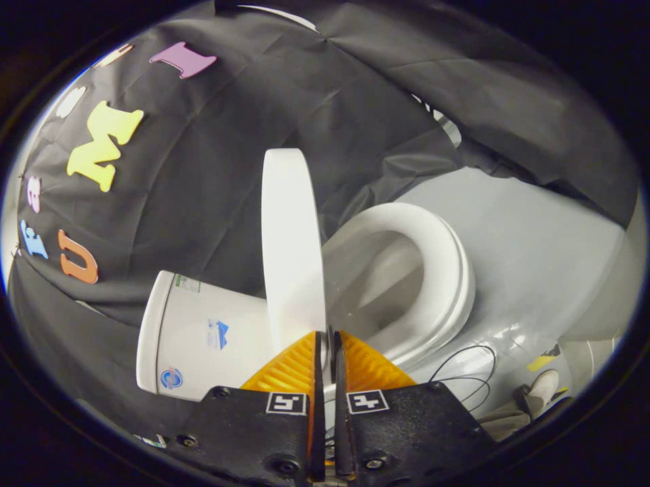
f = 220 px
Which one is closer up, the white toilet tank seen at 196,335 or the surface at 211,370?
surface at 211,370

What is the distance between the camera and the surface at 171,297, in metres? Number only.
0.39

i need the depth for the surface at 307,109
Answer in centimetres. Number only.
75

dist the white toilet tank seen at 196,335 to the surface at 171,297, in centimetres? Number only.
12

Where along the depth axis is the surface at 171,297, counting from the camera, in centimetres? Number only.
39

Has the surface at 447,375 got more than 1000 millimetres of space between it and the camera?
No.

